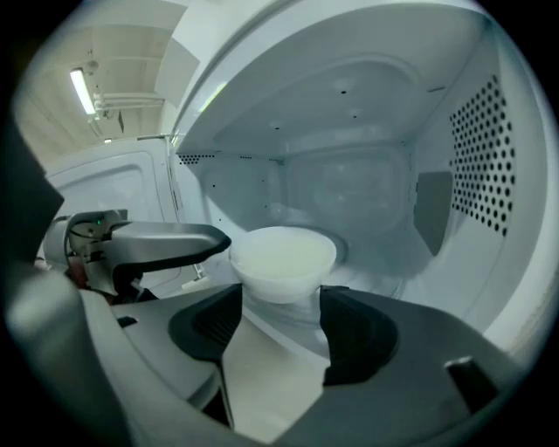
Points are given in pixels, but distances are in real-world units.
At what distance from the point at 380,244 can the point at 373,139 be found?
7.21 inches

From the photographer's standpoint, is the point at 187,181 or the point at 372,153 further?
the point at 372,153

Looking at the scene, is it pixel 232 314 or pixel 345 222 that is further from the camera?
pixel 345 222

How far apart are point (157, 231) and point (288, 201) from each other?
31.6 centimetres

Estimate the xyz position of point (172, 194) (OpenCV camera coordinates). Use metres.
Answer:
(-0.154, -0.036, 0.156)

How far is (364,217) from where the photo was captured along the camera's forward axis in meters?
0.245

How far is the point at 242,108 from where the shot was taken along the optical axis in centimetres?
8.2

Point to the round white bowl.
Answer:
(284, 256)

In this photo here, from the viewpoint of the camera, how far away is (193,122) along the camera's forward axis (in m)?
0.089

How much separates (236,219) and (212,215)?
0.053 metres

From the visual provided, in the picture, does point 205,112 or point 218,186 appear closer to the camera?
point 205,112

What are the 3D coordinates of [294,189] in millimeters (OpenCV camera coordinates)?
(38, -80, 340)

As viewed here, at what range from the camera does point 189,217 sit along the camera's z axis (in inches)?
6.96

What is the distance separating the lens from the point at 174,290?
0.166 meters

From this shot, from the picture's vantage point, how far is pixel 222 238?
0.082 m

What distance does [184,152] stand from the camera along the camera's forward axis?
0.150 metres

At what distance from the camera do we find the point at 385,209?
0.704ft

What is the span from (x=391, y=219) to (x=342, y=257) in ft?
0.435
